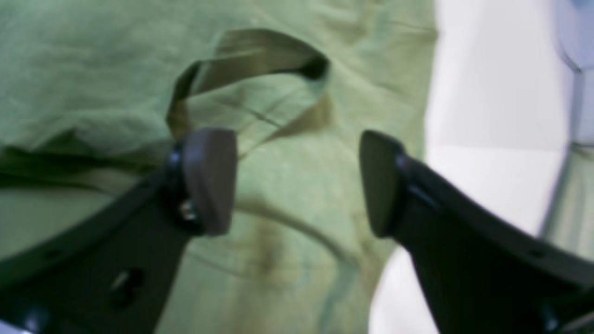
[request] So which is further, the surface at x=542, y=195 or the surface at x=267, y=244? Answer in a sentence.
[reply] The surface at x=542, y=195 is more distant.
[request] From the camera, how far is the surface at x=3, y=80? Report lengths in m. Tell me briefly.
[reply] 0.141 m.
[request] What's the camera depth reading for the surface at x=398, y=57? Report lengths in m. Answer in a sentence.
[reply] It's roughly 0.223 m from the lens.
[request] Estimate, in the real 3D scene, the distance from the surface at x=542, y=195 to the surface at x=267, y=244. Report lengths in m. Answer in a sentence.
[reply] The distance is about 0.305 m.
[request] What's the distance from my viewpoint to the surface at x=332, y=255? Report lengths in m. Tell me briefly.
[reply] Roughly 0.198 m from the viewpoint.
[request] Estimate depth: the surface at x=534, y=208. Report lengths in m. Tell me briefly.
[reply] Estimated at 0.271 m.
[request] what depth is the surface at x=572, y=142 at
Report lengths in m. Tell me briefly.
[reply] 0.292 m, roughly.
